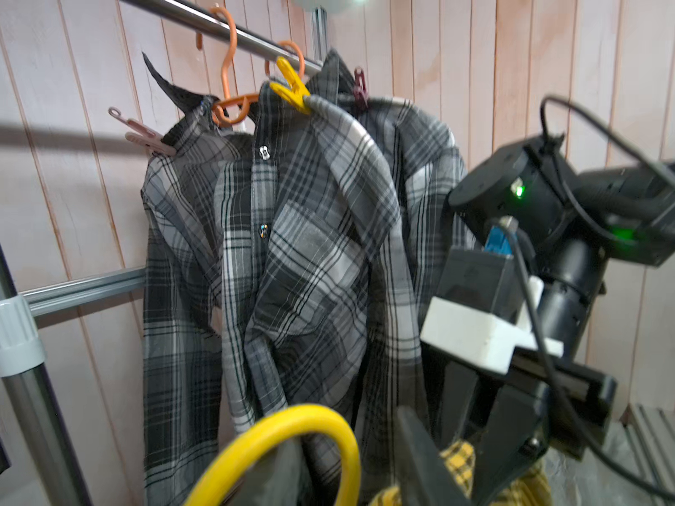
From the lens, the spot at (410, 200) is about 12.7in away.
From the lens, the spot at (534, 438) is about 5.5in away.
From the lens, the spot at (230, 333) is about 11.4in away.
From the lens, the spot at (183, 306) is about 16.8in away.
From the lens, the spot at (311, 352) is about 12.3in away.
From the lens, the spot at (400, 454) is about 3.0in away.
